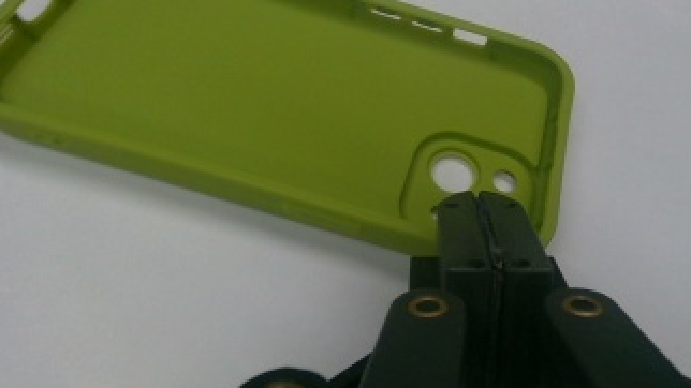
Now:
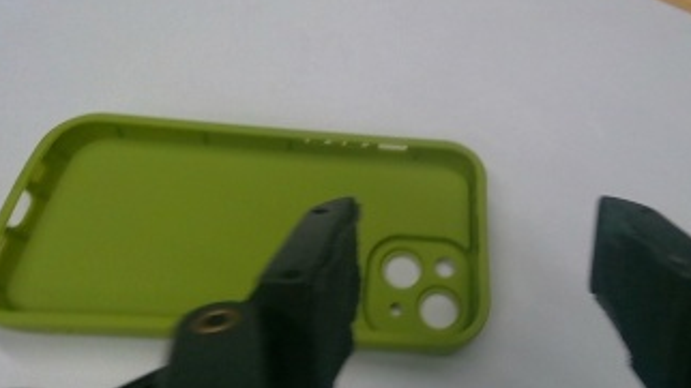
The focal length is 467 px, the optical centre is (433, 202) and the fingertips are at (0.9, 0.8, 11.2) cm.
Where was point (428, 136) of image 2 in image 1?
[512, 32]
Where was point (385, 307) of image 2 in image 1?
[425, 208]
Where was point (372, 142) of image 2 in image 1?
[447, 26]
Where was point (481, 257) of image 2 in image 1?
[552, 180]
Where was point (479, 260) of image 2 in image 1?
[549, 183]
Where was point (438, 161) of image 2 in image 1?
[519, 66]
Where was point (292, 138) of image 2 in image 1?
[357, 1]
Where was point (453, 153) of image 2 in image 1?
[542, 59]
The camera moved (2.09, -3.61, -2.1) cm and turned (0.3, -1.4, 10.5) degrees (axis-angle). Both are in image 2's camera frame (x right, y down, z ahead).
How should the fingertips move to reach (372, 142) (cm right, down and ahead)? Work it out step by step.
Same point in image 1: (447, 26)
Lens distortion: small
Corrected for the turn = (447, 26) rotated by (-0.3, 1.4, -10.5) degrees = (426, 28)
Shift in y = 28 - 142 = -114 px
Pixels from centre = 28 - 202 = -174 px
Depth = (focal length × move down - pixels from centre × move ahead) / shift = (467 × (-3.61) - (-174) × (-2.1)) / (-114) = (-1685.87 - 365.4) / (-114) = -2051.27 / (-114) = 18.0 cm
Right of the camera = (x - centre x) × depth / focal length = (372 - 433) × 18.0 / 467 = -2.4 cm
Down from the camera = (y - centre y) × depth / focal length = (142 - 202) × 18.0 / 467 = -2.3 cm
Offset = (right, down, depth) - fingertips = (-2.4, -2.3, 18.0) - (0.9, 0.8, 11.2) = (-3.3, -3.1, 6.8) cm
Between the fingers? no
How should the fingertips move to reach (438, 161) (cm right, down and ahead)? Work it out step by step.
Same point in image 1: (519, 66)
Lens distortion: small
Corrected for the turn = (519, 66) rotated by (-0.3, 1.4, -10.5) degrees = (505, 54)
Shift in y = 54 - 161 = -107 px
Pixels from centre = 54 - 202 = -148 px
Depth = (focal length × move down - pixels from centre × move ahead) / shift = (467 × (-3.61) - (-148) × (-2.1)) / (-107) = (-1685.87 - 310.8) / (-107) = -1996.67 / (-107) = 18.7 cm
Right of the camera = (x - centre x) × depth / focal length = (438 - 433) × 18.7 / 467 = 0.2 cm
Down from the camera = (y - centre y) × depth / focal length = (161 - 202) × 18.7 / 467 = -1.6 cm
Offset = (right, down, depth) - fingertips = (0.2, -1.6, 18.7) - (0.9, 0.8, 11.2) = (-0.7, -2.4, 7.5) cm
Between the fingers? no
